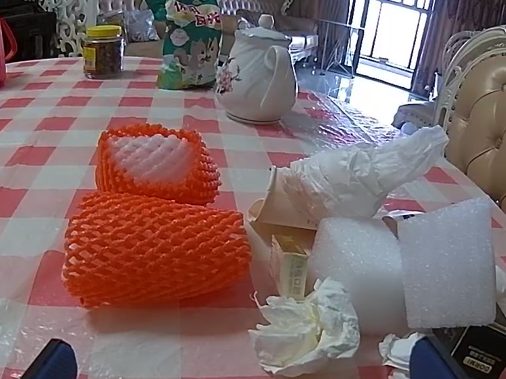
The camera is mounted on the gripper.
Query: To slide the white tissue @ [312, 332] horizontally in the image until it touches the jar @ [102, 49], which way does the white tissue move, left or right?
A: right
B: left
Result: B: left
Query: Should the robot plan a narrower path for the white teapot than for the white tissue?
A: no
B: yes
Result: A: no
Query: Would the claim that the white tissue is larger than the white teapot be incorrect for the real objects?
A: yes
B: no
Result: A: yes
Query: Which of the white tissue or the jar sits with a smaller gap to the image's upper border?
A: the white tissue
B: the jar
Result: B: the jar
Query: Suppose the white tissue and the jar swapped spots. In the image, which side of the jar would the white tissue then be on: left or right?
A: right
B: left
Result: B: left
Query: If the lens is focused on the white tissue, should I tell the photographer to turn the focus nearer or farther to sharpen the white teapot?
A: farther
B: nearer
Result: A: farther
